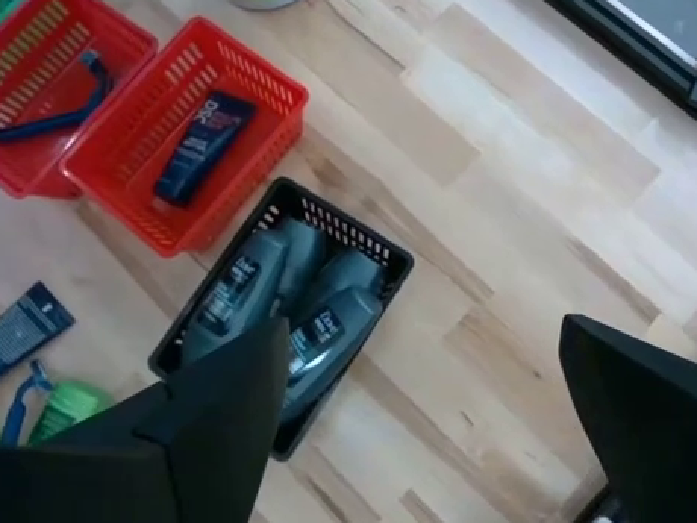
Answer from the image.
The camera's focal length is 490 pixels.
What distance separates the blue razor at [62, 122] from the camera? 16.6 in
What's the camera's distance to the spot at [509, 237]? 14.6 in
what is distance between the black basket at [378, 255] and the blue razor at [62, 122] 11.3 in
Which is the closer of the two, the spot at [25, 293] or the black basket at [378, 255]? the black basket at [378, 255]
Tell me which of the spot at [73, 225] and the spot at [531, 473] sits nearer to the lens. the spot at [531, 473]
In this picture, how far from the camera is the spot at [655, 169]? 14.5 in
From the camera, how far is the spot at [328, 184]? 15.6 in
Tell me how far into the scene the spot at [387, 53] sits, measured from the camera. 16.3 in
